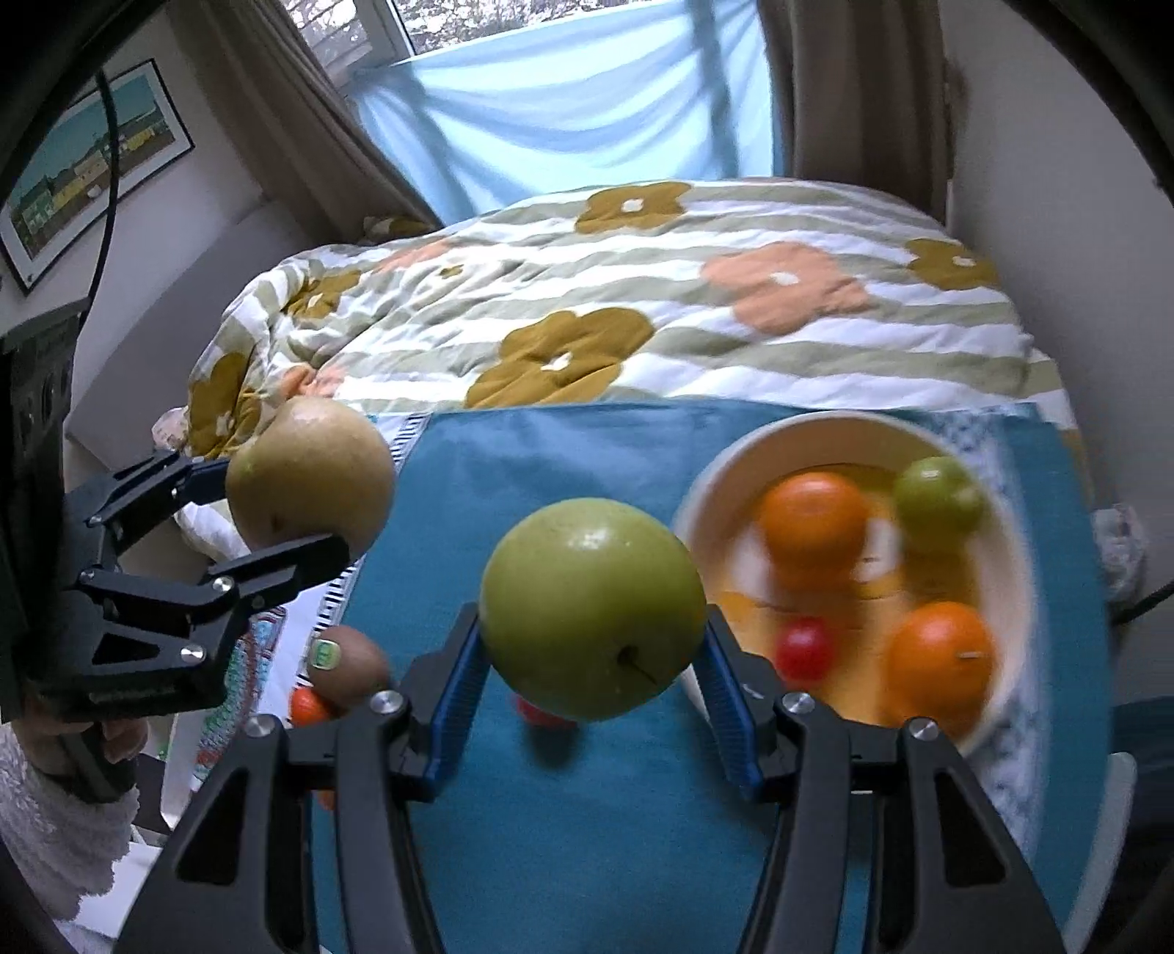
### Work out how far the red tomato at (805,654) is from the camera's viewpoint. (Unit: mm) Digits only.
174

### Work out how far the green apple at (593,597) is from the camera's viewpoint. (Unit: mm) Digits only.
86

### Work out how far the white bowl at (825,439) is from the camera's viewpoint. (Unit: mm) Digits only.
234

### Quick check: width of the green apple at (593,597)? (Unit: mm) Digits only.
50

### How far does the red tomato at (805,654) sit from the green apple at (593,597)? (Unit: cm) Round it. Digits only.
14

